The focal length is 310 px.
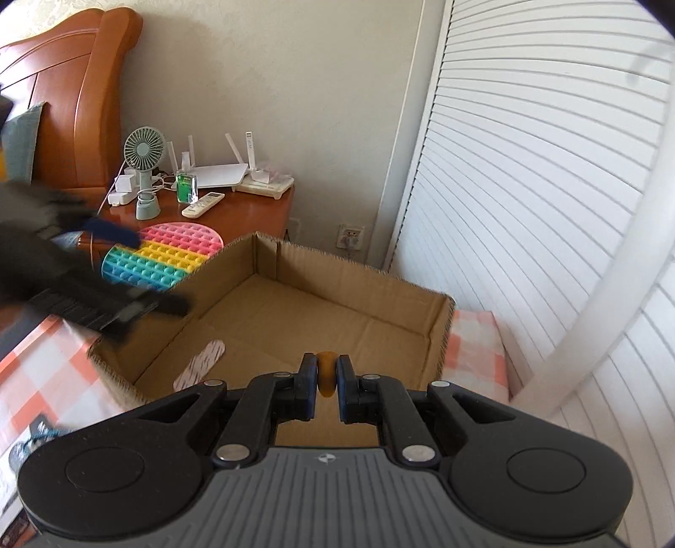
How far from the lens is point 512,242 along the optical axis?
39.3 centimetres

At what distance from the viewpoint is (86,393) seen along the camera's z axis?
0.242m

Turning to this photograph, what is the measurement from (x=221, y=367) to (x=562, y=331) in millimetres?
366

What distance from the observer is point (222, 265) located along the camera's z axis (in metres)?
0.346

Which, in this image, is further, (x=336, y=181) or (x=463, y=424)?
(x=336, y=181)

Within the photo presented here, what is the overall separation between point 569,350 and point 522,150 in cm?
29.7

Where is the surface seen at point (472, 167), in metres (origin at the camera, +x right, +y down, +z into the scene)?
(0.274, -0.229, 0.515)

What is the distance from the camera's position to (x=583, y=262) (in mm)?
252

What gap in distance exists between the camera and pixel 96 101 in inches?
21.19

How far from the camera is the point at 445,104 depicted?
0.626 meters

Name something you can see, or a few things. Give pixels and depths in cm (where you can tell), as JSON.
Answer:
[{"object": "wooden nightstand", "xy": [253, 205], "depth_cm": 73.9}, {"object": "orange-and-white checked cloth", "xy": [47, 363]}]

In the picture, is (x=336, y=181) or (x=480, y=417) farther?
(x=336, y=181)

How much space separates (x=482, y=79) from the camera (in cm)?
45.0

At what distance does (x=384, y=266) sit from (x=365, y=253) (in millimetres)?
79

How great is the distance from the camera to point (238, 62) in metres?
0.680

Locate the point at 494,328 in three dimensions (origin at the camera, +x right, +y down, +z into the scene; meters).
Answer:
(0.239, 0.056, 0.403)

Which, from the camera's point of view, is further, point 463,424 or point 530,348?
point 530,348

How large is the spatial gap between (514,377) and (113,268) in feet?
1.900
